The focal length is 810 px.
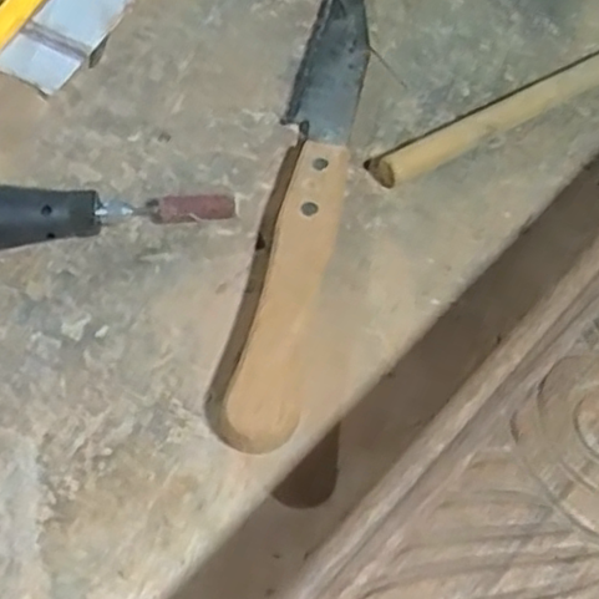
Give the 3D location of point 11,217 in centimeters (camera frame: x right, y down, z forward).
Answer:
(-12.0, -3.5, 34.5)

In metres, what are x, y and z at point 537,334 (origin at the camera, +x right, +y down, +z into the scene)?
(0.085, 0.012, 0.286)

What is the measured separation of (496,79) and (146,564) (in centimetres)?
28.1

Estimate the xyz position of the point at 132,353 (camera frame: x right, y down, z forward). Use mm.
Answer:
(-68, 22, 336)

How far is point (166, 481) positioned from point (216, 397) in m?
0.037

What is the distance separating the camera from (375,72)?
41.3 centimetres

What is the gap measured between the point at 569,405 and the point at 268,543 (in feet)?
0.389

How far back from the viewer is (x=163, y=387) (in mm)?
330

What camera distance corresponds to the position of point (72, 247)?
1.186 ft

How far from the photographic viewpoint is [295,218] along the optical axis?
13.74 inches

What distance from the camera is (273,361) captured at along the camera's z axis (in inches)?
12.25

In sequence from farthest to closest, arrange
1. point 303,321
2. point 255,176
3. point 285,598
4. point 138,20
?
point 138,20
point 255,176
point 303,321
point 285,598

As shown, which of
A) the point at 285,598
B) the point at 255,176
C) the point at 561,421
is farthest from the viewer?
the point at 255,176

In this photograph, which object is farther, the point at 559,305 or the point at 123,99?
the point at 123,99

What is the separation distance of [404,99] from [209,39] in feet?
0.360

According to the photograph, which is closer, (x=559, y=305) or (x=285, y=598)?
(x=285, y=598)

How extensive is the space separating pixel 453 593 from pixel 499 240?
0.543ft

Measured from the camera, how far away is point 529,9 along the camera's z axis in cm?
43.0

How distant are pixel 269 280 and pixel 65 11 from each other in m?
0.207

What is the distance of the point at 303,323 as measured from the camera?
1.056 ft

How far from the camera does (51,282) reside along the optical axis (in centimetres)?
35.4

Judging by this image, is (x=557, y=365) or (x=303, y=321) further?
(x=303, y=321)

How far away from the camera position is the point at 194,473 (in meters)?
0.312
